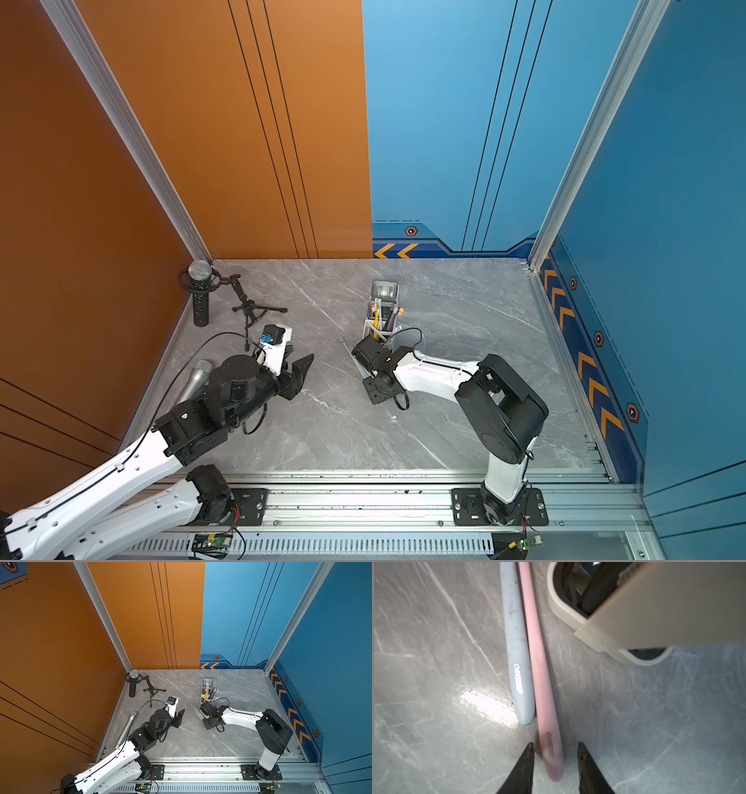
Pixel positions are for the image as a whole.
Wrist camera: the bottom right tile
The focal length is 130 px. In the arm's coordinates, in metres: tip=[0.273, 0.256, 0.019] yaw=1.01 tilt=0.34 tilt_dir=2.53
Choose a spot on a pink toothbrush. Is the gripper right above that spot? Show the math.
Pink toothbrush: pixel (539, 662)
Where the gripper would land: (556, 749)
Error right in the image: about -0.013 m
Error up in the image: about 0.059 m
Image right, in the arm's axes = (cos(yaw), sin(yaw)) = (cos(1.01), sin(1.01)) = (0.532, 0.847)
Image up, in the arm's axes = (-sin(yaw), cos(yaw)) = (-0.847, 0.532)
Move = error right * image right + error up * image up = -0.013 * (0.532, 0.847) + 0.059 * (-0.847, 0.532) = (-0.057, 0.020) m
Goal = tip + move = (0.273, 0.256) + (-0.057, 0.020) = (0.216, 0.276) m
Distance to move = sqrt((-0.057)^2 + 0.020^2) = 0.060 m
Lined up (within 0.02 m)? 0.060 >= 0.02, so no
